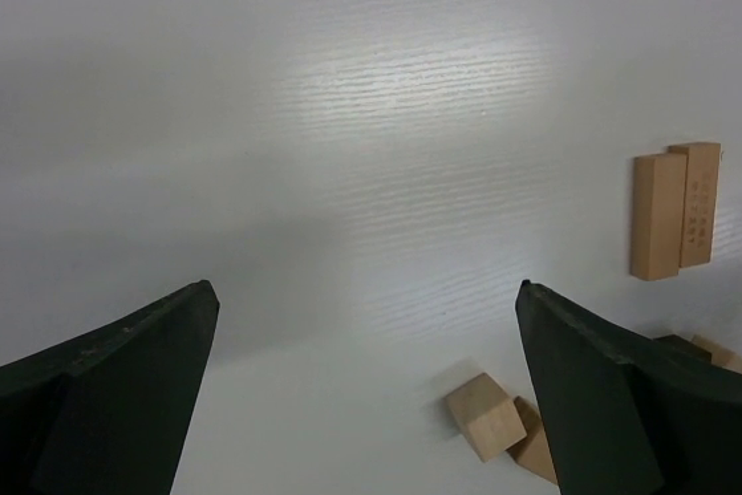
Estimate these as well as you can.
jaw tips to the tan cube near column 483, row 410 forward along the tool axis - 24 mm
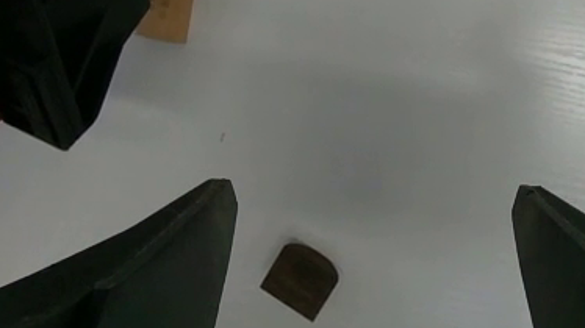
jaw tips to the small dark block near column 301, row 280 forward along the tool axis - 68 mm
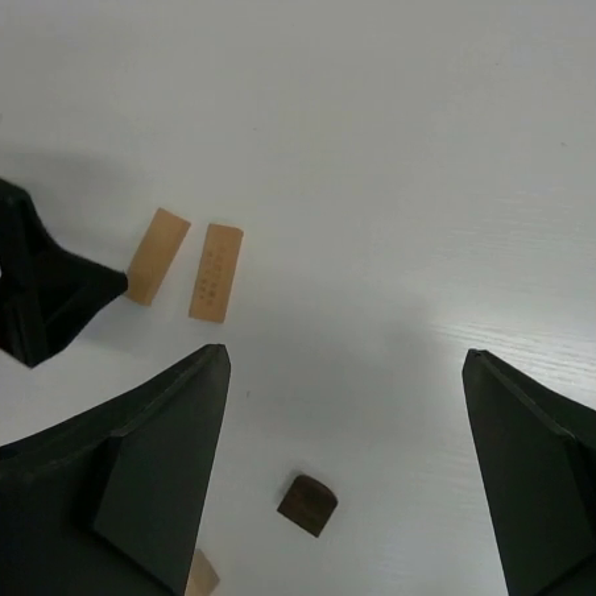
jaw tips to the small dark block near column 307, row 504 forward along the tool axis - 43 mm
